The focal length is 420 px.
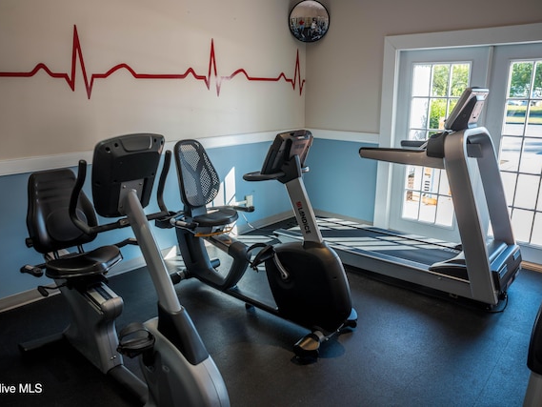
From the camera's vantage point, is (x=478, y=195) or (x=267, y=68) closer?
(x=478, y=195)

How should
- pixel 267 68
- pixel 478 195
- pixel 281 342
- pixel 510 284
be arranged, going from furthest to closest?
pixel 267 68 > pixel 478 195 > pixel 510 284 > pixel 281 342

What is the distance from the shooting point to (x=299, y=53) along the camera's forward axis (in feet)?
16.4

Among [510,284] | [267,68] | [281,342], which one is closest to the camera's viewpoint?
[281,342]

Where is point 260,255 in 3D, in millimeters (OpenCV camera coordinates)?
(-69, 343, 2739)

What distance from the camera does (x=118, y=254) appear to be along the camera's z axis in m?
2.51

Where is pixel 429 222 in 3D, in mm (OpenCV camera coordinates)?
(1660, 200, 4448)

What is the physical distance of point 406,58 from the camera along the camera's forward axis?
4335 mm

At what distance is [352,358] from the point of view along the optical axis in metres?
2.58

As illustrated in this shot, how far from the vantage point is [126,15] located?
3.43 m

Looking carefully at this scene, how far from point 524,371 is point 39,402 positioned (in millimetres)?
2705

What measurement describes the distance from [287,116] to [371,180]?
4.14 ft

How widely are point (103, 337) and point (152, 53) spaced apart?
245cm

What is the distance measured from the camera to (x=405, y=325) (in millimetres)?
2944

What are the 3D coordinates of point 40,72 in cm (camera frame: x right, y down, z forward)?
(-169, -96, 304)

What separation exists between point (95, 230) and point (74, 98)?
1828mm

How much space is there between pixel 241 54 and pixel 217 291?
8.13 ft

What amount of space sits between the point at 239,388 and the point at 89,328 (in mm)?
936

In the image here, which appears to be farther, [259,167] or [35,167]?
[259,167]

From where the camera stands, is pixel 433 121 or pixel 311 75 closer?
pixel 433 121

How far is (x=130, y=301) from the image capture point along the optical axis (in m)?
3.24

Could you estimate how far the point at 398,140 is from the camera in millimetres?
4542

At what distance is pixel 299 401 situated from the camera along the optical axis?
7.28ft
